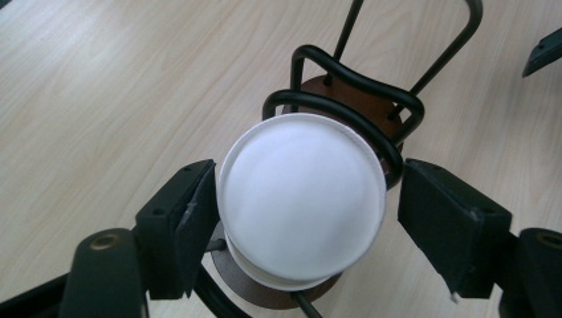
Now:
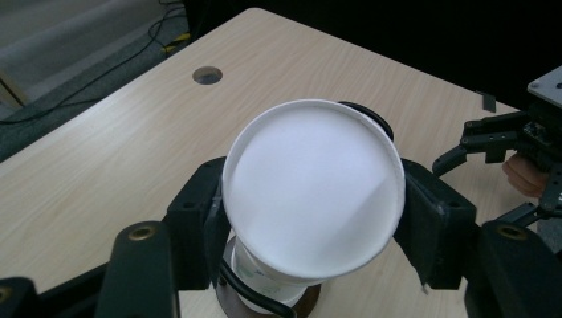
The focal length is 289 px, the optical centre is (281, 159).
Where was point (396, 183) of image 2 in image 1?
moved
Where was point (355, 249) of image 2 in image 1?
moved
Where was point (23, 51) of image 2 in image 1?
out of view
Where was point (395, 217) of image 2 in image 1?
moved
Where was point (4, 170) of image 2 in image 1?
out of view
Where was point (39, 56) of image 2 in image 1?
out of view
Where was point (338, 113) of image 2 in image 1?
moved
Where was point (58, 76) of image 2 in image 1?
out of view
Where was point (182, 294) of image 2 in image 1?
hidden
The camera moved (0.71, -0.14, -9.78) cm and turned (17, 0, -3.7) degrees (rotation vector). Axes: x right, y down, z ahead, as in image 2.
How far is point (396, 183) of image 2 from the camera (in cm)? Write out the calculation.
Same point in image 1: it moved, so can't triangulate
Estimated depth ≈ 8.4 cm
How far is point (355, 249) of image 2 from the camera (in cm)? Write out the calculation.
Same point in image 1: it moved, so can't triangulate
Estimated depth ≈ 8.0 cm
